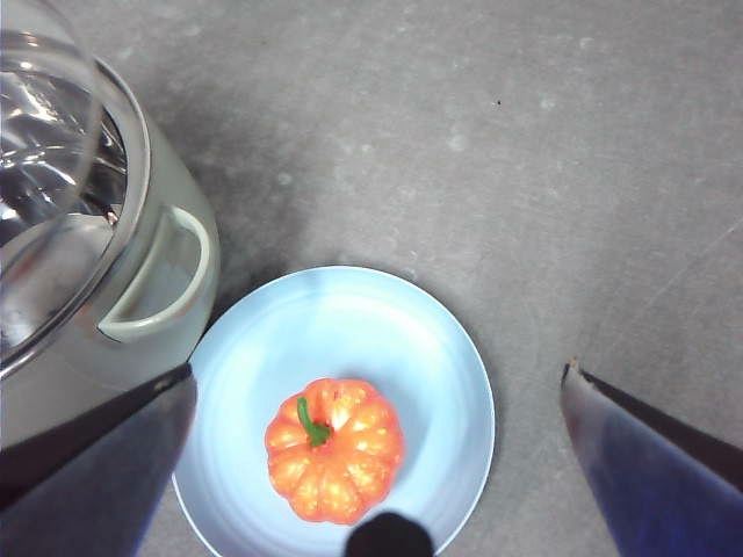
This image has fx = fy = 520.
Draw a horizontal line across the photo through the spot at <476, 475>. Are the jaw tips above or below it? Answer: The jaw tips appear above the spot at <476, 475> in the photo.
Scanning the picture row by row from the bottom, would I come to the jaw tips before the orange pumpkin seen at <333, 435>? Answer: No.
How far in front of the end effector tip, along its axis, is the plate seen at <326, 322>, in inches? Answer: About 8.6in.
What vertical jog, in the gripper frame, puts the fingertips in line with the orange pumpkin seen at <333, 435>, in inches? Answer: The gripper should go 4.5in down.
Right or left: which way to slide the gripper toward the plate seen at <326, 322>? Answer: Should be left.
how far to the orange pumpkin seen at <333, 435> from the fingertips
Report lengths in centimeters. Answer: Around 16.8cm, I'd say.
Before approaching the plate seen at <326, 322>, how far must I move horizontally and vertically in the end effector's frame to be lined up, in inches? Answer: Move the gripper 1.5in left and 3.6in down.
